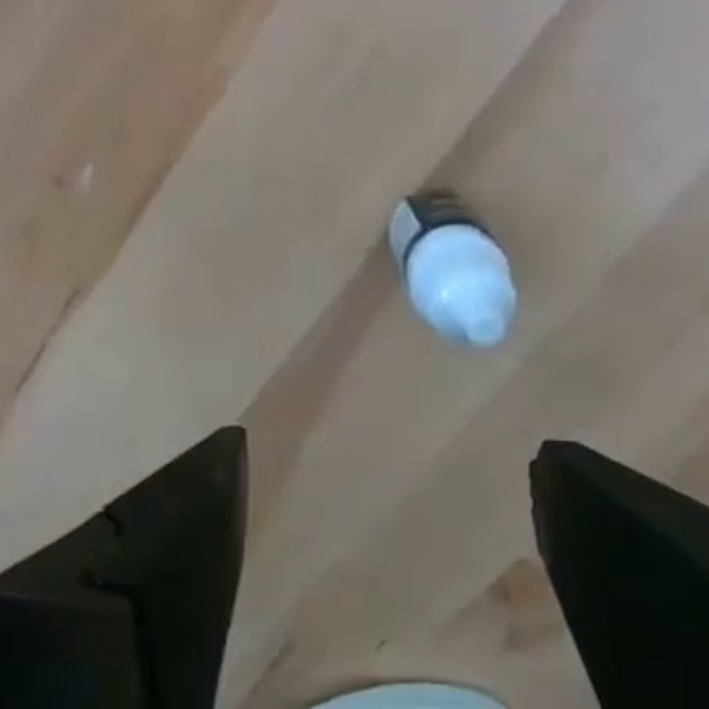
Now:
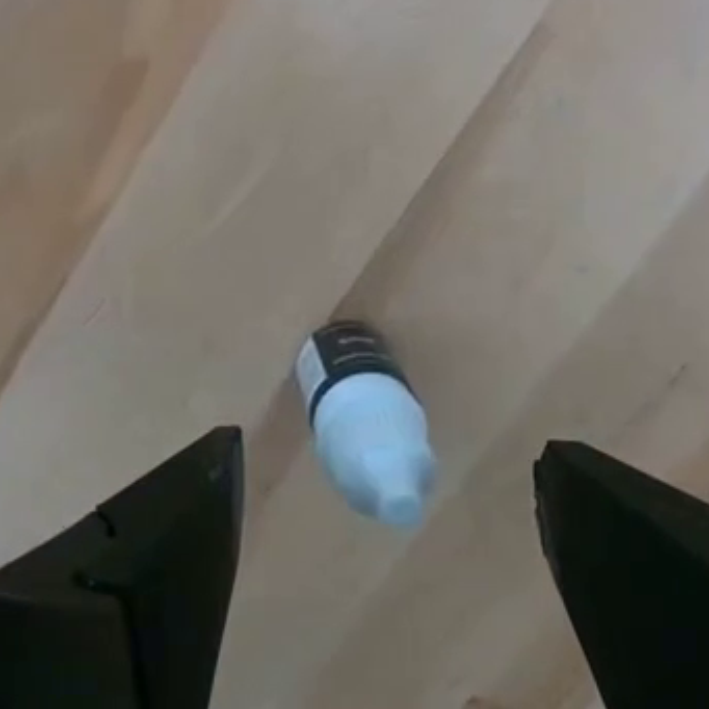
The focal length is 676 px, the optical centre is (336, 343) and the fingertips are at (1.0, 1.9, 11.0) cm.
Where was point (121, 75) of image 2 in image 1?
out of view
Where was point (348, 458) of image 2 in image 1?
[439, 290]
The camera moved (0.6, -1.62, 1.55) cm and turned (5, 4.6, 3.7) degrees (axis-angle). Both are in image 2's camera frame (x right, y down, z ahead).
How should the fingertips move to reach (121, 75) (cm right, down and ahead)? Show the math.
Match in image 1: out of view, so can't triangulate
Estimated depth ≈ 10.8 cm
Right of the camera = (x - centre x) · depth / focal length = (121 - 336) · 10.8 / 676 = -3.4 cm
Down from the camera = (y - centre y) · depth / focal length = (75 - 343) · 10.8 / 676 = -4.3 cm
Offset = (right, down, depth) - fingertips = (-3.4, -4.3, 10.8) - (1.0, 1.9, 11.0) = (-4.4, -6.2, -0.2) cm
Between the fingers? no
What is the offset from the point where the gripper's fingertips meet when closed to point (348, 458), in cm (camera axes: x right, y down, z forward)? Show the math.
Match in image 1: (439, 290)
Lens distortion: small
Corrected for the turn = (439, 290) rotated by (-5, -4.6, -3.7) degrees = (382, 345)
Shift in y = 345 - 458 = -113 px
Pixels from centre = 345 - 343 = 2 px
Depth = (focal length · move down - pixels from centre · move ahead) / shift = (676 · (-1.62) - 2 · 1.55) / (-113) = (-1095.12 - 3.1) / (-113) = -1098.22 / (-113) = 9.7 cm
Right of the camera = (x - centre x) · depth / focal length = (348 - 336) · 9.7 / 676 = 0.2 cm
Down from the camera = (y - centre y) · depth / focal length = (458 - 343) · 9.7 / 676 = 1.7 cm
Offset = (right, down, depth) - fingertips = (0.2, 1.7, 9.7) - (1.0, 1.9, 11.0) = (-0.8, -0.2, -1.3) cm
Between the fingers? yes
